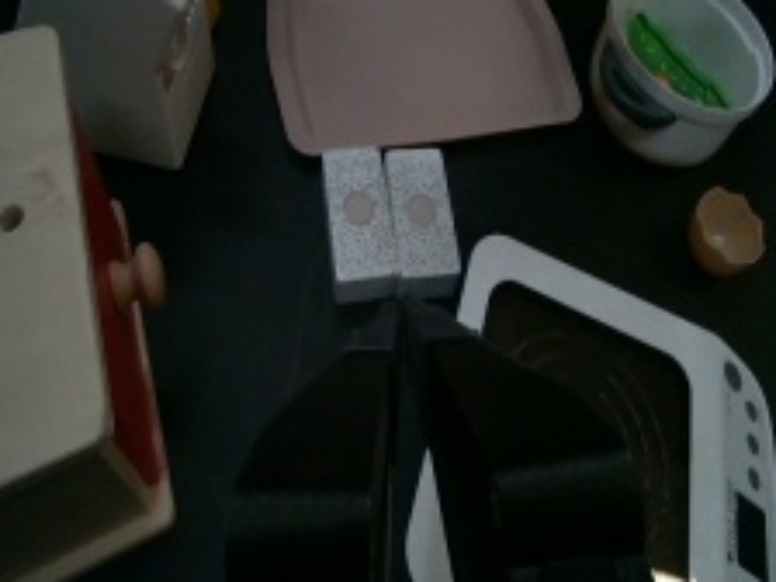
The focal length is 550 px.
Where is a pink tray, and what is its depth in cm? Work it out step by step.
Location: (396, 50)
Endpoints: (272, 60), (558, 34)
Size in pixels = sqrt((558 - 272)^2 + (60 - 34)^2) = 287 px
Real size: about 24.6 cm
Depth = focal length * real size / size in pixels = 550 * 24.6 / 287 = 47.1 cm
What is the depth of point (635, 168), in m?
0.428
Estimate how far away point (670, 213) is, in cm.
41.1
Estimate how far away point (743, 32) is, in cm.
43.6
